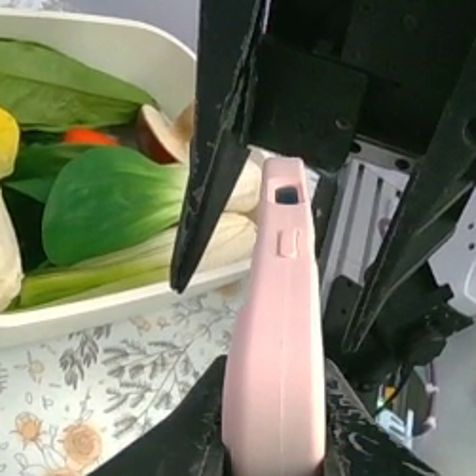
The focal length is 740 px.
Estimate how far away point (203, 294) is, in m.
0.657
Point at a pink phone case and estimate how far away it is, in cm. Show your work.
Location: (274, 416)
Edge pixels: (226, 443), (323, 443)
Span in the image = 323 - 226 = 97 px
True span ~ 1.3 cm
Depth = focal length * true span / span in the image = 740 * 1.3 / 97 = 9.9 cm
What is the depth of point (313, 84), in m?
0.256
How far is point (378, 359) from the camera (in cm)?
66.0
